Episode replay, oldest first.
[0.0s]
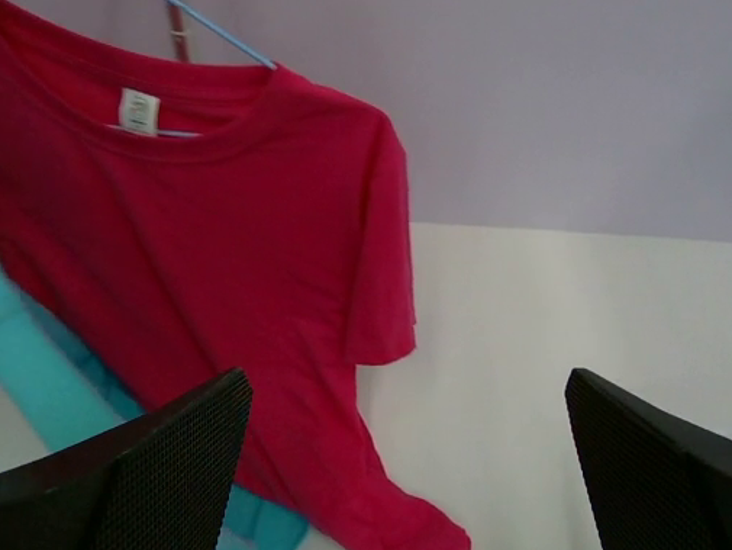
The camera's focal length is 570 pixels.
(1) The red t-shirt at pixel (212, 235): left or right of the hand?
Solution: left
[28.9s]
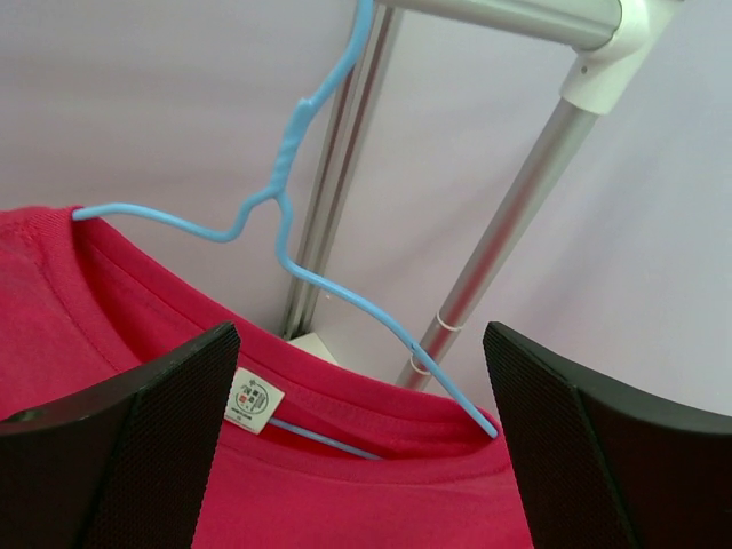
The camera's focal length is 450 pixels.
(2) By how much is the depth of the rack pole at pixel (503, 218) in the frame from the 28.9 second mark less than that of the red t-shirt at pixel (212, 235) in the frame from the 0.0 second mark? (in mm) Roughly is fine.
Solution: 231
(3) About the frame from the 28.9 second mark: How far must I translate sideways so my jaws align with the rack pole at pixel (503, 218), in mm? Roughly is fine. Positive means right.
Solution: 79
